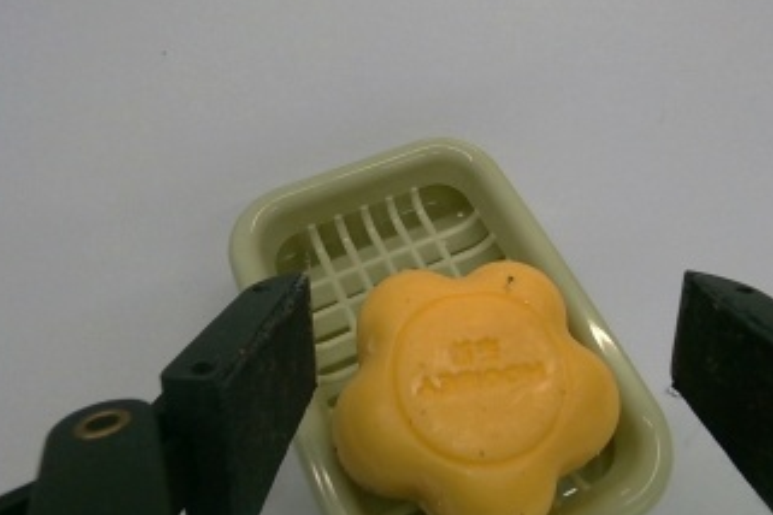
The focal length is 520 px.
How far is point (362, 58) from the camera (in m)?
0.229
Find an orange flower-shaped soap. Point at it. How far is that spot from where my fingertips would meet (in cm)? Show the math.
Where the fingertips would meet: pixel (483, 309), depth ≈ 11.4 cm
Orange flower-shaped soap: pixel (478, 403), depth ≈ 10.9 cm
Ahead = object depth − fingertip depth = 10.9 − 11.4 = -0.5 cm
Right of the fingertips ≈ -0.1 cm
Down from the fingertips ≈ 1.9 cm
Distance = √(ahead² + right² + down²) = √((-0.5)² + (-0.1)² + 1.9²) = 2.0 cm
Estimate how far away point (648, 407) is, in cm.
13.2
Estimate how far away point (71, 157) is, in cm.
19.4
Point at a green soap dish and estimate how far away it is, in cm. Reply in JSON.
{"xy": [415, 208], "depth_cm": 17.5}
